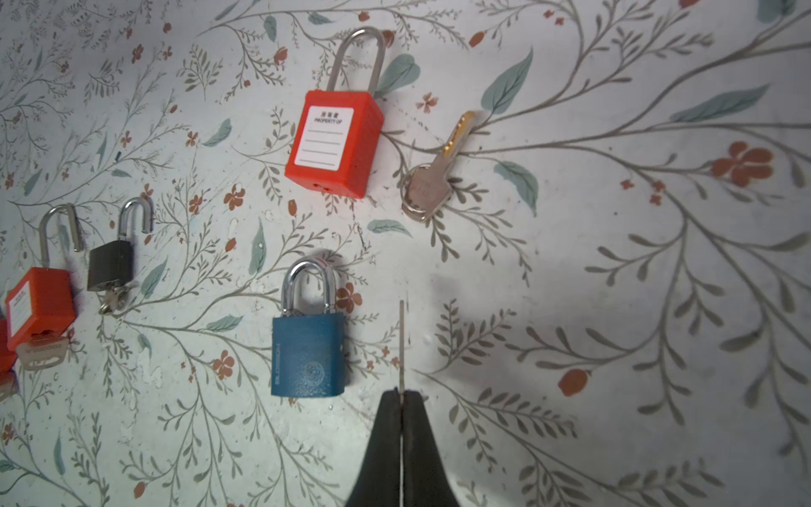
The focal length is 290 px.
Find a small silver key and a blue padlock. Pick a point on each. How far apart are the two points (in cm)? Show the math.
Small silver key: at (426, 187), depth ≈ 13.4 cm
Blue padlock: at (308, 366), depth ≈ 13.0 cm
Offset in the image plane ≈ 9.5 cm
Depth offset = 13.4 − 13.0 = 0.4 cm
Total distance = √(offset in the image plane² + depth offset²) = √(9.5² + 0.4²) = 9.5 cm
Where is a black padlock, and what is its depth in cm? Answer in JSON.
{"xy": [111, 257], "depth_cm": 20.0}
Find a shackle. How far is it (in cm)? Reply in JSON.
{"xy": [361, 30], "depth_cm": 16.4}
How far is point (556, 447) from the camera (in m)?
0.106
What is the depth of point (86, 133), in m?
0.261
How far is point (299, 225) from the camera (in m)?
0.163
